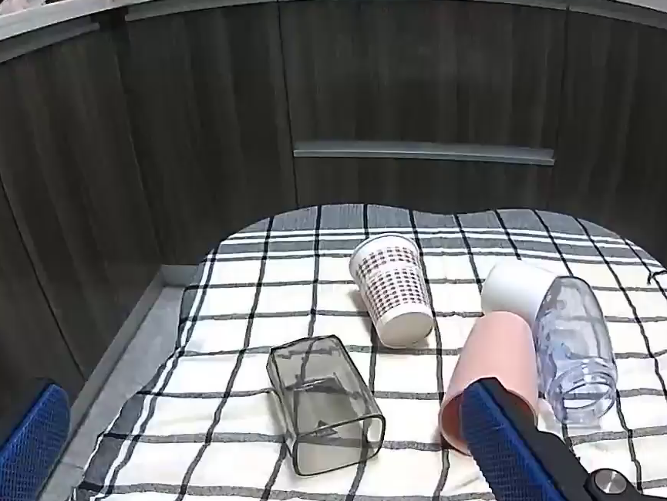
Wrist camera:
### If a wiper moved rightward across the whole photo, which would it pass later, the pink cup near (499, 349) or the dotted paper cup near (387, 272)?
the pink cup

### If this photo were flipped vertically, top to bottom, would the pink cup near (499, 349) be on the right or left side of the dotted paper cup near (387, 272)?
right

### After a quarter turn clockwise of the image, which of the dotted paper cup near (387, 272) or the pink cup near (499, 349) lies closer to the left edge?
the pink cup

